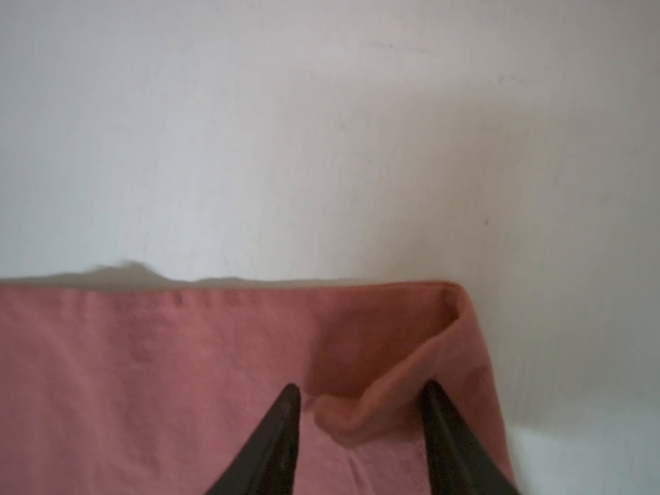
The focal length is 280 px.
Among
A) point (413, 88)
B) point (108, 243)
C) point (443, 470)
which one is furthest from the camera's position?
point (108, 243)

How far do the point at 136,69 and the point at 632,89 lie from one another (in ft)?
0.604

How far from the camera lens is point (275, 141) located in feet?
0.354

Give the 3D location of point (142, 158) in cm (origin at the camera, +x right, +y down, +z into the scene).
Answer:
(-7.4, -3.4, 11.9)

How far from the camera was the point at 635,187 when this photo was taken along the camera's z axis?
0.271 ft

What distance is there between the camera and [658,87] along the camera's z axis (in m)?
0.080

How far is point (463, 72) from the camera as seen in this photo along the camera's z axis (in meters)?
0.093

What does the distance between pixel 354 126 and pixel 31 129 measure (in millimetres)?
135

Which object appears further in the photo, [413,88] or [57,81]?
[57,81]

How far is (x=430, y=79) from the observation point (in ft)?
0.314

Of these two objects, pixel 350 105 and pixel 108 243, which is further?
pixel 108 243

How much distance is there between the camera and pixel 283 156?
0.108 m

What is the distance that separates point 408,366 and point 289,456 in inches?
1.73

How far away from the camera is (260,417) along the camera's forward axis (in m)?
0.111

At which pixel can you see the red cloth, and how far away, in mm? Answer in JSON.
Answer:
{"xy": [127, 364], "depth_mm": 120}

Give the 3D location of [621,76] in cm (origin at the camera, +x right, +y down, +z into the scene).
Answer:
(10.0, -5.5, 8.3)

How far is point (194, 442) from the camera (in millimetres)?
116

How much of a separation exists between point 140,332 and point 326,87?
11.5cm
